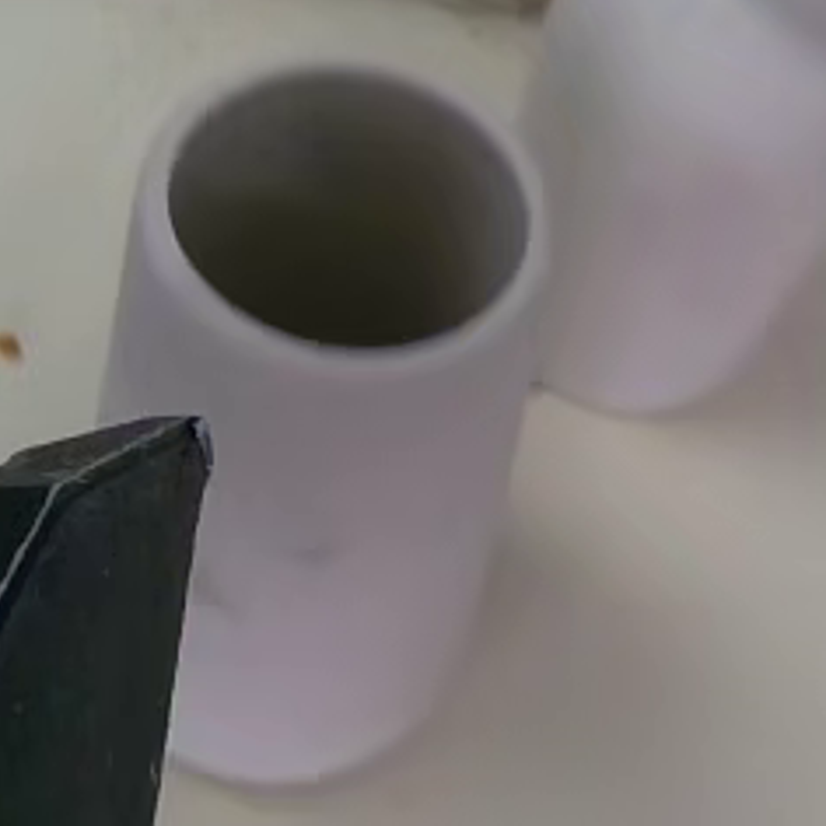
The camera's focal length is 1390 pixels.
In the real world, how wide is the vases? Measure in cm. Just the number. 6.4
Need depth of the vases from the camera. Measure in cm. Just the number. 17.4
